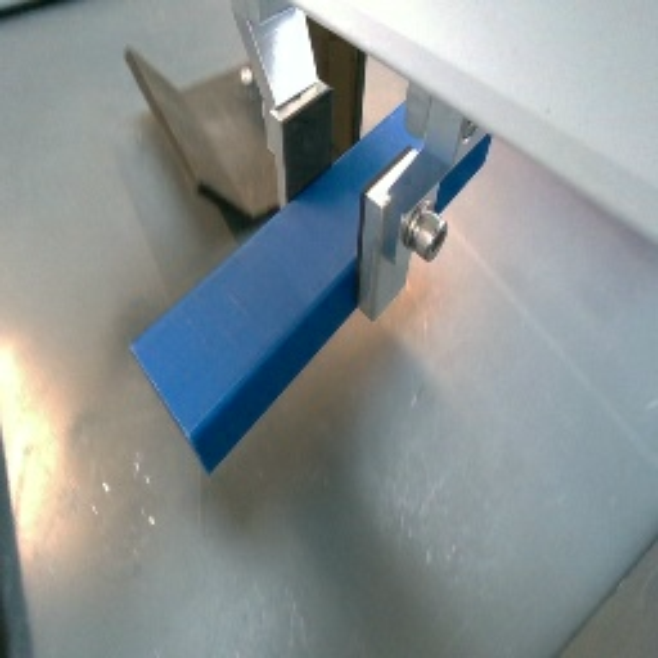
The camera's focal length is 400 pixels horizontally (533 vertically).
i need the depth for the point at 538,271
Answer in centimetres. I'd say 22.7 centimetres.
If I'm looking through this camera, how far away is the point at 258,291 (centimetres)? The depth is 11.9 centimetres.
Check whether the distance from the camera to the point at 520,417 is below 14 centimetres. no
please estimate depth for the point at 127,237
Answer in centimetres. Somewhere near 23.4 centimetres.
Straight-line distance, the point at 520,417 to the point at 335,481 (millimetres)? The distance is about 90 millimetres.
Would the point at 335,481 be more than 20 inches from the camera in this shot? no
